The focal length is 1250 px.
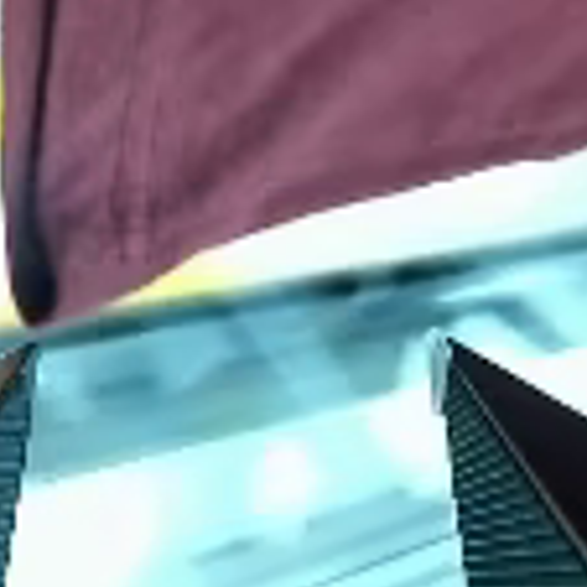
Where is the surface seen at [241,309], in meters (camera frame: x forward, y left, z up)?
(0.283, 0.012, -0.003)

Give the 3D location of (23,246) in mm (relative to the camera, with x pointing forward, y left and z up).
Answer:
(233, 51, 9)

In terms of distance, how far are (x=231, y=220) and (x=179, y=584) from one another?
0.13 meters

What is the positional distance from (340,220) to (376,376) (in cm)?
6.4

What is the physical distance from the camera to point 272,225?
0.892ft

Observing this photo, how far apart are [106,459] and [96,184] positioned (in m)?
0.08

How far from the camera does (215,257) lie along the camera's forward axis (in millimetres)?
268

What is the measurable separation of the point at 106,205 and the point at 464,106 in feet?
0.30

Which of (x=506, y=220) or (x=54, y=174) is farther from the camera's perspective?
(x=506, y=220)

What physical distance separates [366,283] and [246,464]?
0.196ft

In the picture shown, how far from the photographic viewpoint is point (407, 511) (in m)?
0.40

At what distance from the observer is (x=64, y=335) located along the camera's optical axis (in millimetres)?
256

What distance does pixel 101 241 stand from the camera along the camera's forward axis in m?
0.24

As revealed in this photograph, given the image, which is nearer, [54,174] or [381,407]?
[54,174]

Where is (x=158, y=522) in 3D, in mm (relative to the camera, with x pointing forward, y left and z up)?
(321, 34, -58)

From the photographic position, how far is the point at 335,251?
290mm

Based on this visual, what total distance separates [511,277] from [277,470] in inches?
3.20

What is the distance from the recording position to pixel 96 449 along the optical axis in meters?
0.29

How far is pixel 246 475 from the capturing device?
32.9 centimetres

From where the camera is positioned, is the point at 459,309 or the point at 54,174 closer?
the point at 54,174

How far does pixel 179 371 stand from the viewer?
0.28m
